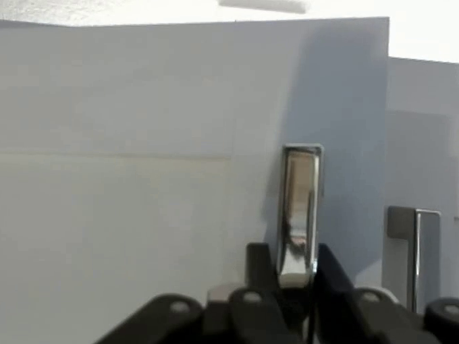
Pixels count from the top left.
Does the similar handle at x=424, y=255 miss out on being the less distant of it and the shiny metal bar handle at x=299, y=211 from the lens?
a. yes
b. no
a. yes
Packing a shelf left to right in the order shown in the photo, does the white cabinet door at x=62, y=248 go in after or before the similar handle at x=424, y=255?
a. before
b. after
a. before
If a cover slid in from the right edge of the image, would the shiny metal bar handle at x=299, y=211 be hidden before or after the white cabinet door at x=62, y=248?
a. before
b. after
a. before
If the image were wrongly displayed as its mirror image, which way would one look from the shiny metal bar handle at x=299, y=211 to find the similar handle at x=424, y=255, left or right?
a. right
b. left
b. left
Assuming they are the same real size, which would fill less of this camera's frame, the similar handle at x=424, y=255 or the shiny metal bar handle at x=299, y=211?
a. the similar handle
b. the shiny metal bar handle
a. the similar handle
